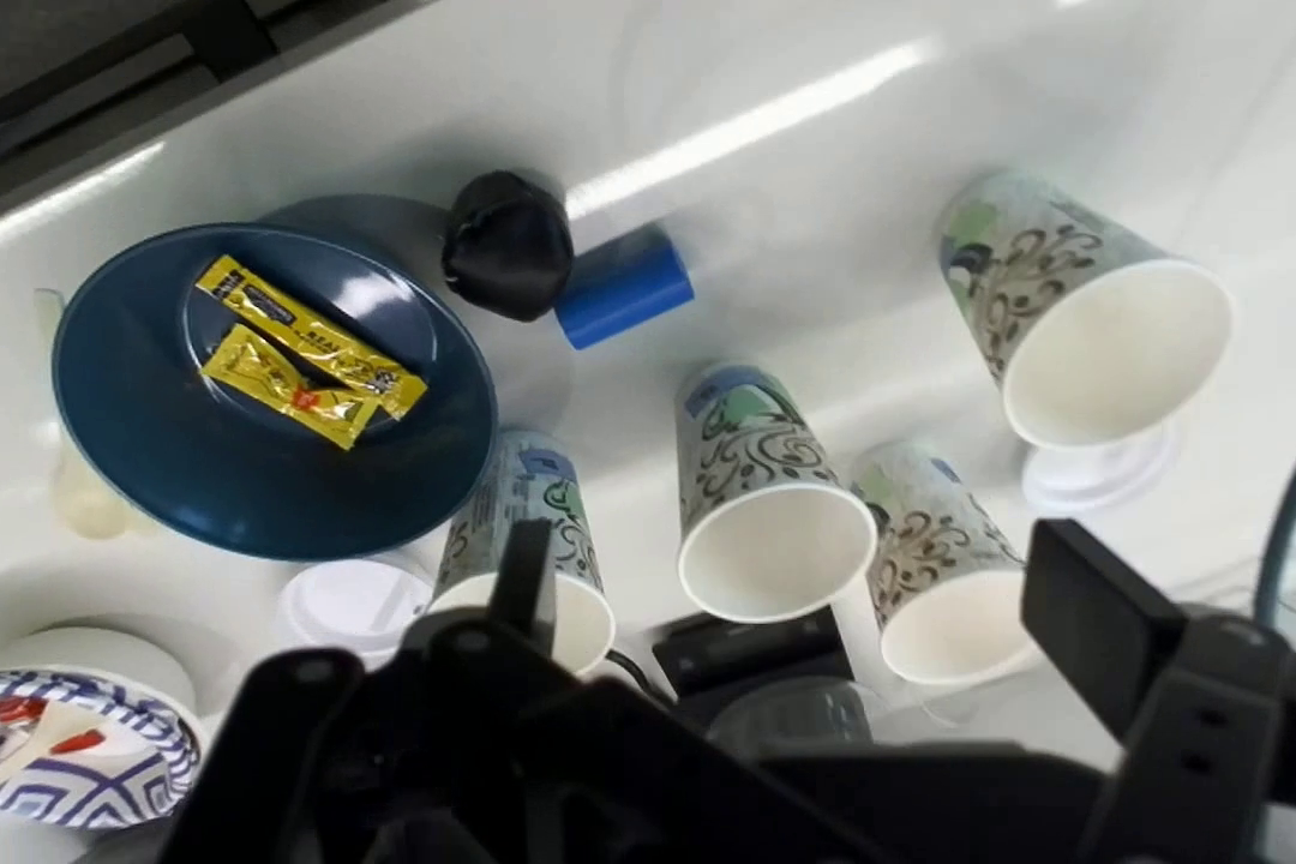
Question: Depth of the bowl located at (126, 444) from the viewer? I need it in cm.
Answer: The bowl located at (126, 444) lies at roughly 38.7 cm from the camera.

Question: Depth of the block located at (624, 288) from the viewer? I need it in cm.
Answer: The block located at (624, 288) lies at roughly 39.1 cm from the camera.

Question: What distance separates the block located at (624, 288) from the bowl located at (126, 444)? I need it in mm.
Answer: From the block located at (624, 288) to the bowl located at (126, 444) it is 230 mm.

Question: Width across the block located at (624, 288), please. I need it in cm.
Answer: A gripper closing on the block located at (624, 288) needs an opening of about 6.1 cm.

